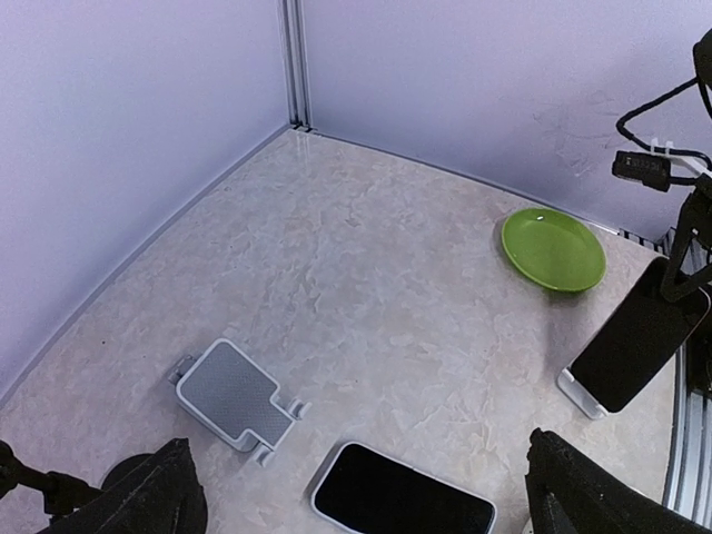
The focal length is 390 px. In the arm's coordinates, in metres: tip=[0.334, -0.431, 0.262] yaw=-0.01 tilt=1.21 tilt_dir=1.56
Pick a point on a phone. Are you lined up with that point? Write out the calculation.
Phone: at (649, 327)
Spot straight below the gripper: (366, 533)
Offset right in the picture ≈ 0.256 m
Offset up in the picture ≈ 0.121 m
Picture right, in the arm's axes = (cos(yaw), sin(yaw)) = (cos(-0.01), sin(-0.01)) = (1.000, -0.010)
Picture up, in the arm's axes = (-sin(yaw), cos(yaw)) = (0.010, 1.000)
Move = offset right * picture right + offset up * picture up = 0.256 * (1.000, -0.010) + 0.121 * (0.010, 1.000) = (0.257, 0.118) m
New position = tip + move = (0.334, -0.431) + (0.257, 0.118) = (0.591, -0.313) m
Length of the move = sqrt(0.257^2 + 0.118^2) = 0.283 m
Lined up (within 0.02 m)? 0.283 >= 0.02, so no
